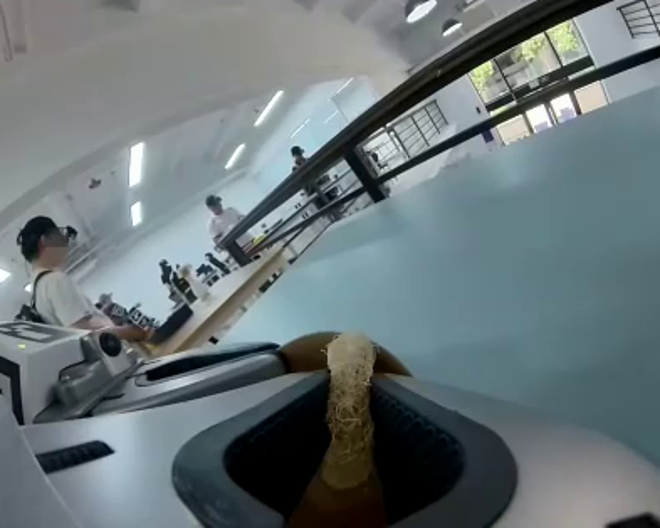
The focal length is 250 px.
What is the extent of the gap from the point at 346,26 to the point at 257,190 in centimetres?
436.8

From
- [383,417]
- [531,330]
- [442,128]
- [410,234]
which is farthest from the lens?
[442,128]

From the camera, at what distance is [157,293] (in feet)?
17.334

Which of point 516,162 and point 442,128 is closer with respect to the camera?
point 516,162

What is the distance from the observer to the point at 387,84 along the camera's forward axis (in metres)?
4.816

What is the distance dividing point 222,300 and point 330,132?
5333mm

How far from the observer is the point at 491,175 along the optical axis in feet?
1.330

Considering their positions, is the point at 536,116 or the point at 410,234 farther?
the point at 536,116

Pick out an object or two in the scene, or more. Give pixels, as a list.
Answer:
- person (62, 295)

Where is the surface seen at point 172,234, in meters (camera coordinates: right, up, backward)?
(-3.756, 0.650, -5.533)

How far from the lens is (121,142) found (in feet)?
5.544

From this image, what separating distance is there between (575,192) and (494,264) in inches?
5.71

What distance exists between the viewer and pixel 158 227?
210.38 inches

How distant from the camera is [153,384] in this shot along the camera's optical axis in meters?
0.116

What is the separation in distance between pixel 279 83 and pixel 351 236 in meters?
3.247

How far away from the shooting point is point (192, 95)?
209.1 cm

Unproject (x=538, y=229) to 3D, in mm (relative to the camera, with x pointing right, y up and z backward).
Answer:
(228, 35, -225)

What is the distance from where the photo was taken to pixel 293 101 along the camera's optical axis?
5.107 meters
